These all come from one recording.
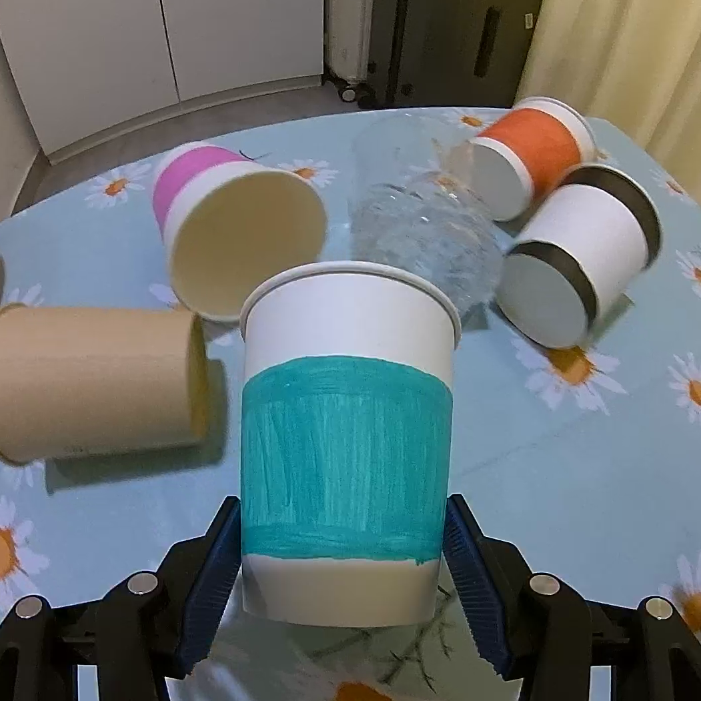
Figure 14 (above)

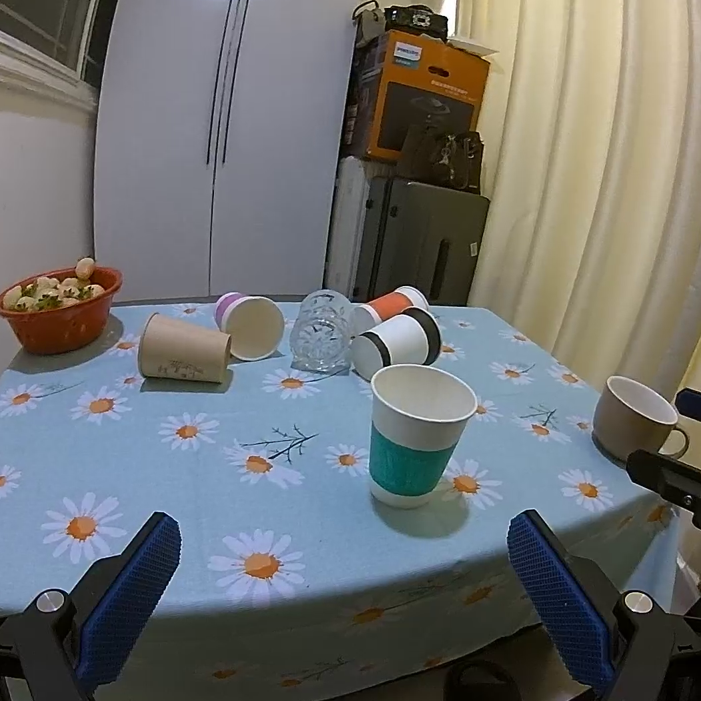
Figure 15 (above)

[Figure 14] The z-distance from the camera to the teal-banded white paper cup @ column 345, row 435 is 9.4 centimetres.
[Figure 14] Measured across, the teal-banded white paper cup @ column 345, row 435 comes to 5.6 centimetres.
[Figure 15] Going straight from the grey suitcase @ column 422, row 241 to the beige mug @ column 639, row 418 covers 109.8 centimetres.
